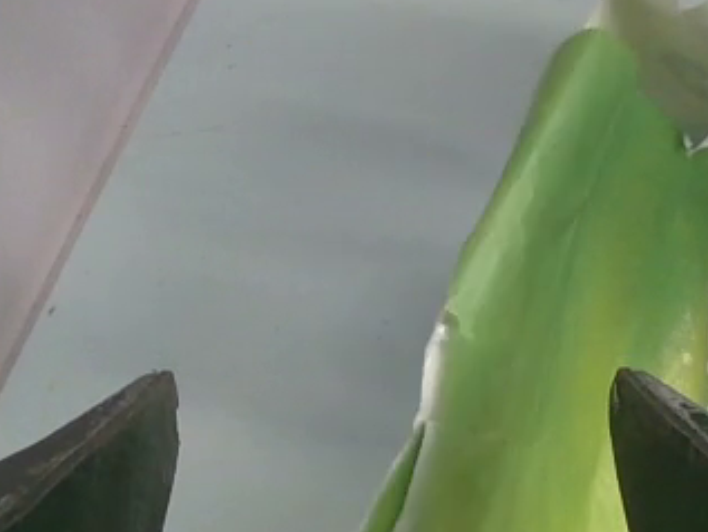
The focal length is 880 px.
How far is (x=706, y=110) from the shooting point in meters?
0.229

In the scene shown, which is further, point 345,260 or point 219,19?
point 219,19

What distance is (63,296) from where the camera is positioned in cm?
59.1

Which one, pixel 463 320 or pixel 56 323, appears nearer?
pixel 463 320

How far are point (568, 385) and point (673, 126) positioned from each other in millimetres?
75

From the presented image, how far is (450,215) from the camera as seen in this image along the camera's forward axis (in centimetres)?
50.8

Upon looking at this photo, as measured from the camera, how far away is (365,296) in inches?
20.02

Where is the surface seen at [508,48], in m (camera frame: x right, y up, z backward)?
(0.095, 0.133, -0.535)

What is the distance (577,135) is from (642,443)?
0.084 meters

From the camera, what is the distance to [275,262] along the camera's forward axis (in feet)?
1.770

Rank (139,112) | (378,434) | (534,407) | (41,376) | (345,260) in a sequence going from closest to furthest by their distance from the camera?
(534,407) < (378,434) < (345,260) < (41,376) < (139,112)

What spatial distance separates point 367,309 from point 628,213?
301 mm

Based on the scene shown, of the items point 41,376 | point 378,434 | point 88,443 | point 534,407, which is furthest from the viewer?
point 41,376

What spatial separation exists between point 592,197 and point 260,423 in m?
0.342

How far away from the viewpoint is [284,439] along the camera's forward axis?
1.624 feet

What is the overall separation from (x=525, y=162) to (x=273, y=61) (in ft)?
1.459

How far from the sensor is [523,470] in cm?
18.9

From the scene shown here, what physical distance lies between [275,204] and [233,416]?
5.30 inches

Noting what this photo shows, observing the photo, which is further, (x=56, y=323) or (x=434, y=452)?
(x=56, y=323)

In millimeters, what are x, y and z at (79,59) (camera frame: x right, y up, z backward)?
(-180, 136, -588)

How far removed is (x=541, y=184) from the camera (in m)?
0.181

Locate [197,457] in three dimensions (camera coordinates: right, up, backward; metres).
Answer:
(-0.089, -0.111, -0.511)

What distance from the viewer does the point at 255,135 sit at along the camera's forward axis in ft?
1.905
